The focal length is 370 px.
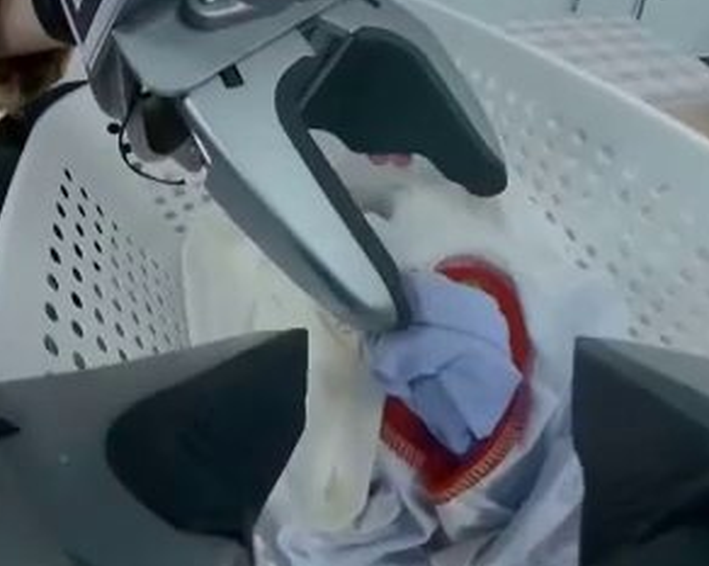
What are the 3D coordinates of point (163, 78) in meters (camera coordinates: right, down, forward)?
(-0.065, -0.060, 0.104)

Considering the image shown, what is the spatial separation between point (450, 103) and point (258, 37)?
7.9 centimetres

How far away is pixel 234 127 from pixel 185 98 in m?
0.02

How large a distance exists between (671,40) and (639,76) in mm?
1783

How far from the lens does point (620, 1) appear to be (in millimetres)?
1059

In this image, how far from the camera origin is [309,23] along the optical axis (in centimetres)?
11.5

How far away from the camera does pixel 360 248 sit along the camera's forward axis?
0.12m

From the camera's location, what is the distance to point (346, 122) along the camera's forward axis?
0.518 ft

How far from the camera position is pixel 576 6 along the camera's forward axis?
109.8cm

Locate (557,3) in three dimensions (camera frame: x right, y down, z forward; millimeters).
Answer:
(863, -1190, 1103)

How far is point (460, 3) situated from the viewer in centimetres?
112.7

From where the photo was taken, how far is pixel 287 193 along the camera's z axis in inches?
4.59

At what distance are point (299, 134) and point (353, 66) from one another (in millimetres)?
48

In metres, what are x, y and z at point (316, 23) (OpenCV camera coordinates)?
(-0.019, -0.095, 0.116)

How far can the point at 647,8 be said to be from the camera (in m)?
1.08

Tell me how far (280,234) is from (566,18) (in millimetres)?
829

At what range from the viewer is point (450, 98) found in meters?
0.13

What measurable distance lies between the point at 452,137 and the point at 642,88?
540mm
